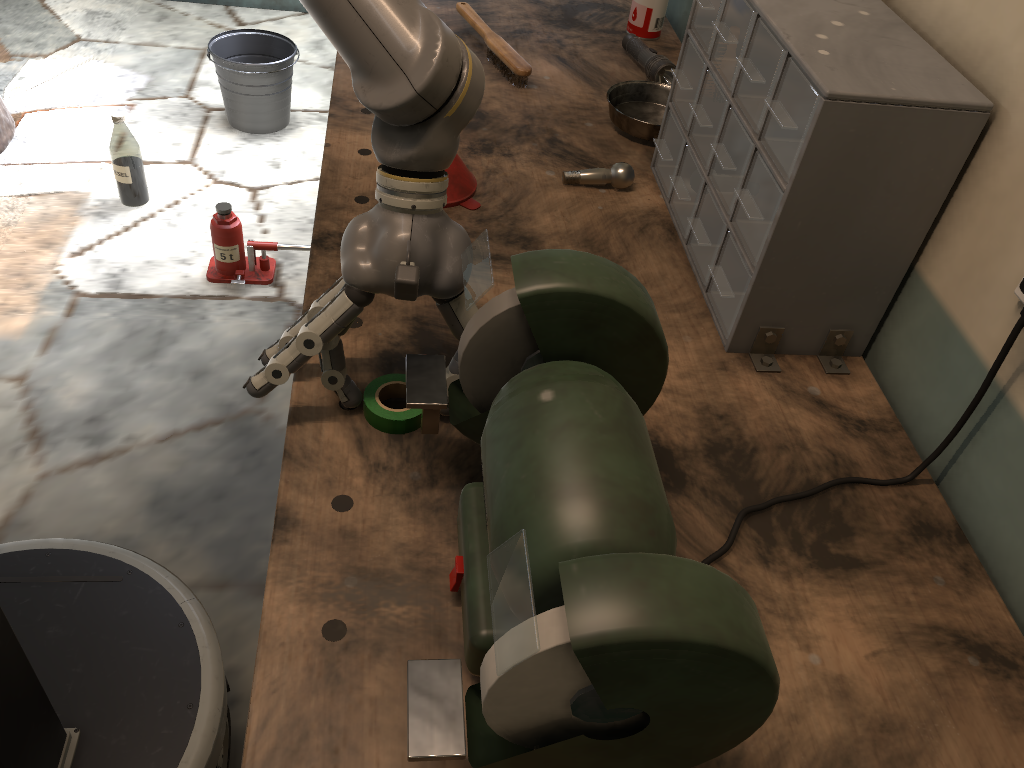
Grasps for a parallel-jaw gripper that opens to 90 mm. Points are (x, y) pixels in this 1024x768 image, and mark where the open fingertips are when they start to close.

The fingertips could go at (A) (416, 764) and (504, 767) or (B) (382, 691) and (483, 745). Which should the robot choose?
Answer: B

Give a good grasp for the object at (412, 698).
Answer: [[386, 731], [478, 728]]

